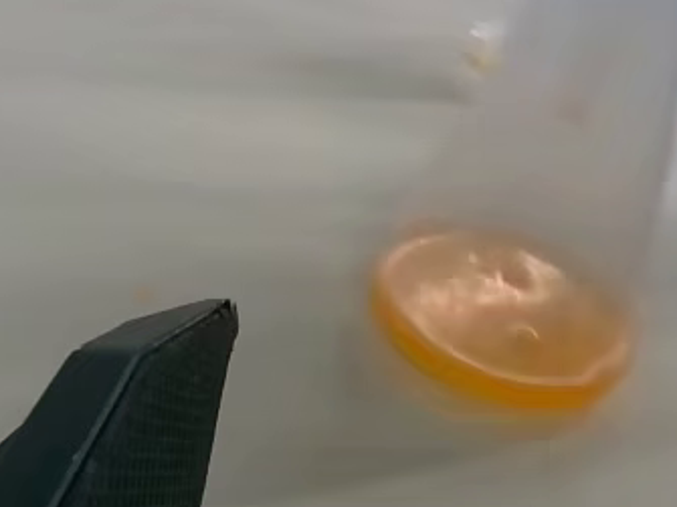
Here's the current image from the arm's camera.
What distance is the point at (417, 255) from the camera at in centimeters?

About 25.0cm.

Estimate the camera's range to the point at (372, 348). Measure in centimeters.

About 21.6cm.

Tell me how far into the scene the point at (401, 324) sits, measured from the camera. Measure in centimeters.

About 22.3cm.

